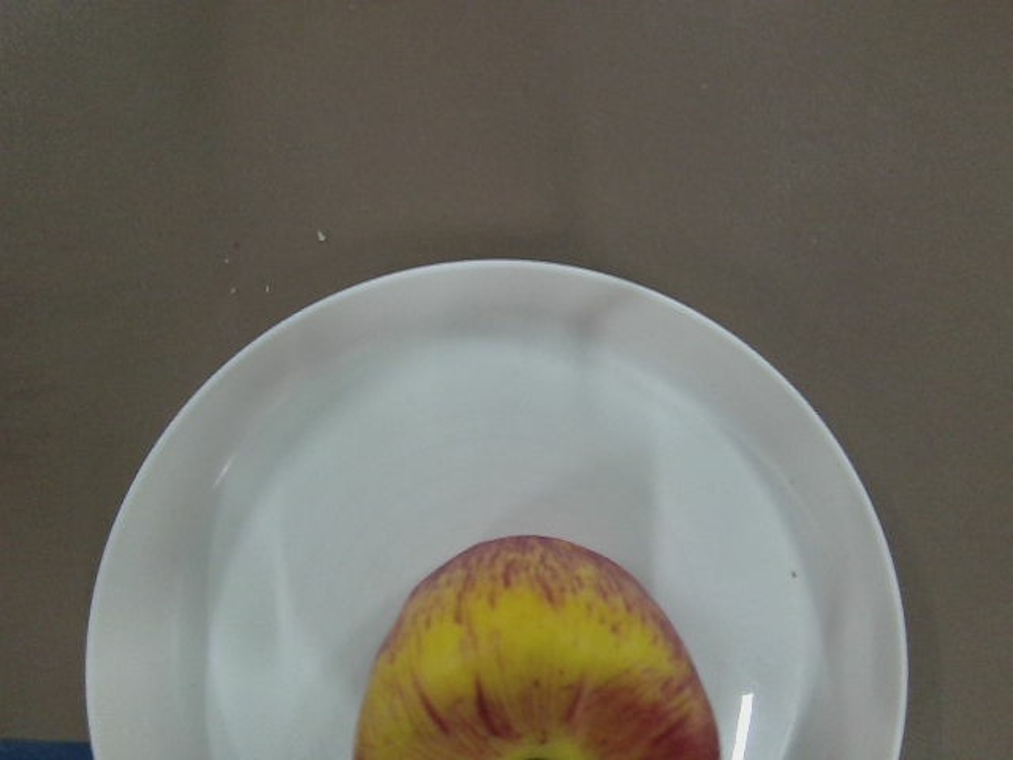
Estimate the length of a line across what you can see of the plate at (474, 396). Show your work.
True span ~ 16.7 cm
Edge pixels: (121, 510), (872, 510)
Span in pixels = 872 - 121 = 751 px
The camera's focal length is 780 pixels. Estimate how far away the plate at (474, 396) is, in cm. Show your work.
Depth = focal length * true span / span in pixels = 780 * 16.7 / 751 = 17.3 cm
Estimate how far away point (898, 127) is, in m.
0.194
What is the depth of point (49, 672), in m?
0.189
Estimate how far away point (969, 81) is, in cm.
19.4
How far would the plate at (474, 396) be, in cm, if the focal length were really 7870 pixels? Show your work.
Depth = focal length * true span / span in pixels = 7870 * 16.7 / 751 = 175.0 cm
